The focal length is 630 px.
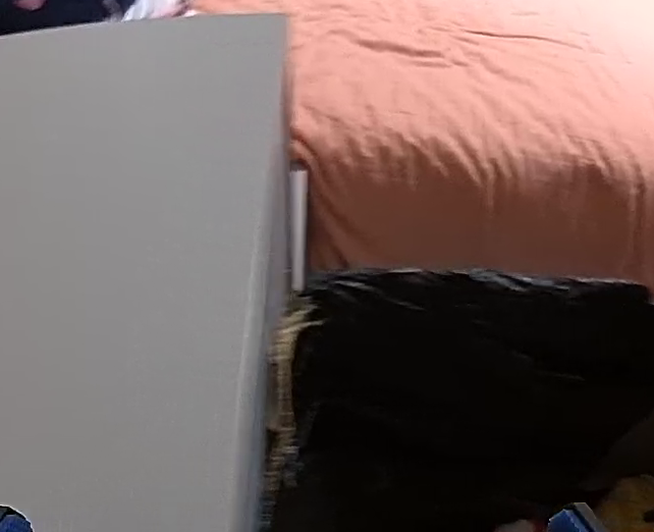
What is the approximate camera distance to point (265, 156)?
0.26m

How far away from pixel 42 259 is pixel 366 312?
163mm

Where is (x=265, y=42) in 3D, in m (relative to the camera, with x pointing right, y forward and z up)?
(-0.032, 0.330, 0.124)

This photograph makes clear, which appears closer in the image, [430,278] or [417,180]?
[430,278]

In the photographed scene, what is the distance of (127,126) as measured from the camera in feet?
0.90

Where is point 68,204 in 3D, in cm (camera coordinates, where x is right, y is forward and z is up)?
(-10.3, 23.8, 2.7)

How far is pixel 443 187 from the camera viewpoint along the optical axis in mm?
785

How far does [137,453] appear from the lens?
167 millimetres

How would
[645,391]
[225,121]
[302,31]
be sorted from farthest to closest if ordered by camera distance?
[302,31], [645,391], [225,121]

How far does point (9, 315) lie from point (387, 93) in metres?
0.70

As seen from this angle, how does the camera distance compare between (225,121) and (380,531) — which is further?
(380,531)

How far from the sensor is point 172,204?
0.24 metres

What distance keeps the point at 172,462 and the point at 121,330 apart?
0.05 m

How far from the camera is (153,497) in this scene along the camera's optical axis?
6.23 inches

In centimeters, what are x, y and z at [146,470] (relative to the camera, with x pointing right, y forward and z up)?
(-5.0, 16.3, -5.6)

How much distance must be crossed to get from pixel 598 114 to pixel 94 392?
84.8 cm

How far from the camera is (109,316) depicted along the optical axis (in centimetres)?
20.0

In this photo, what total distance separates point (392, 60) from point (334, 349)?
66.5 centimetres

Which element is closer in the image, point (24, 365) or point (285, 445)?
point (24, 365)

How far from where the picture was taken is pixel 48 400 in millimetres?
177

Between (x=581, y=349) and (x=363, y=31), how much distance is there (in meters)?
0.74

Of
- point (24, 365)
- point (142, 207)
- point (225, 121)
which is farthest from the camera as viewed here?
point (225, 121)

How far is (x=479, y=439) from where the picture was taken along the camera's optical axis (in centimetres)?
37.0
